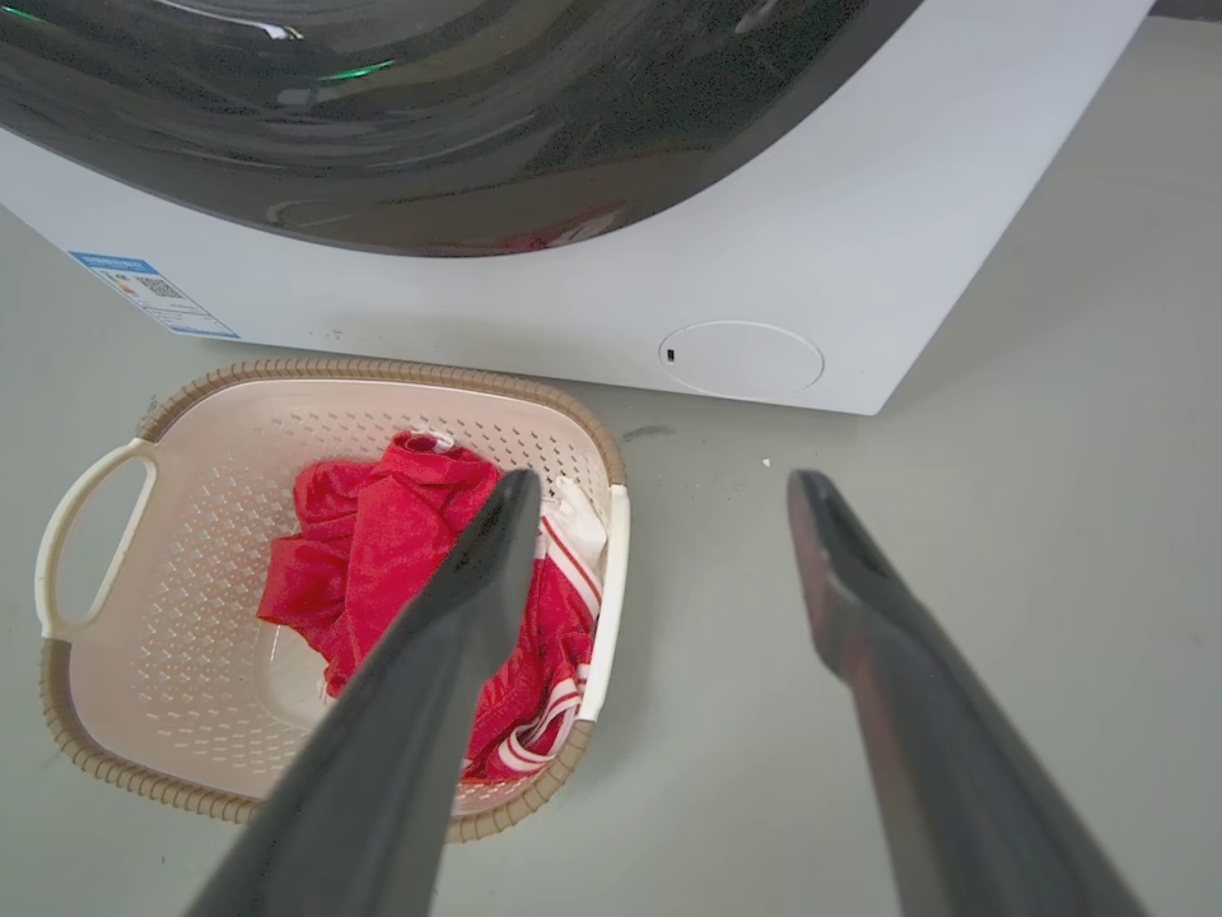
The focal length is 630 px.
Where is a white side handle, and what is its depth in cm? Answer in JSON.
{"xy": [60, 628], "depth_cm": 32.3}
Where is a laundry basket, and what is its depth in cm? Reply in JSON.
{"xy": [183, 702], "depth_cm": 37.9}
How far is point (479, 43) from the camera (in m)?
0.225
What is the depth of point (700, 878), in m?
0.397
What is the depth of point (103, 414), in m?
0.562
